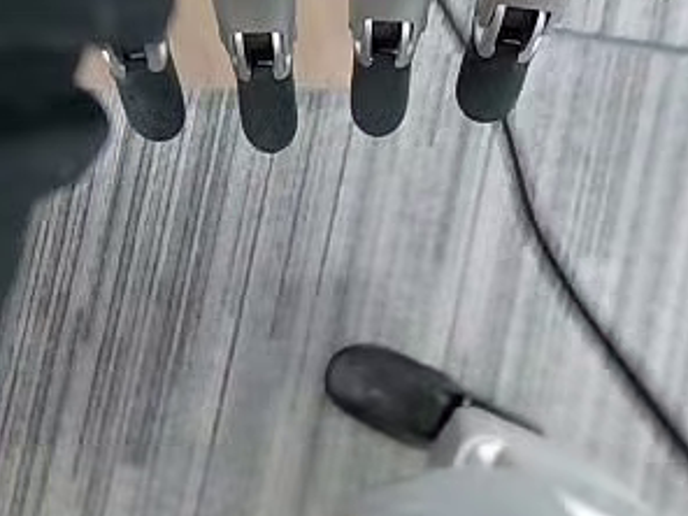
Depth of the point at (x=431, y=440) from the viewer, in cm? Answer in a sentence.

Along the camera's viewing axis, the point at (x=431, y=440) is 59.9 centimetres out.

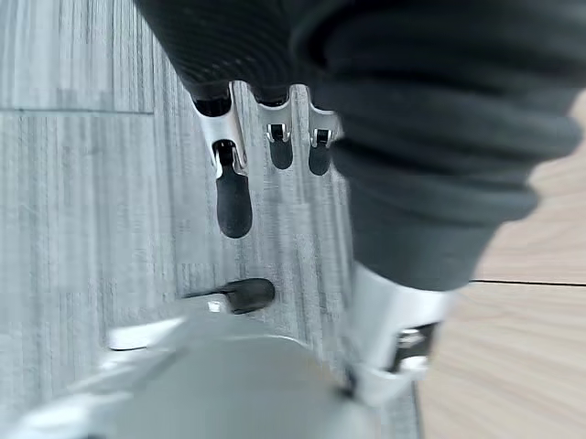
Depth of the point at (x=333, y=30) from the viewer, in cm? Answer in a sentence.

Along the camera's viewing axis, the point at (x=333, y=30) is 5.0 centimetres out.

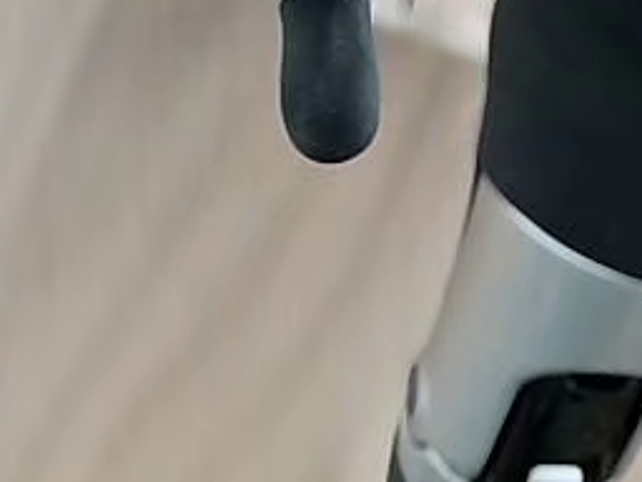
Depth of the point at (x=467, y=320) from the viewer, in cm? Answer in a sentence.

Along the camera's viewing axis, the point at (x=467, y=320) is 7.3 centimetres out.

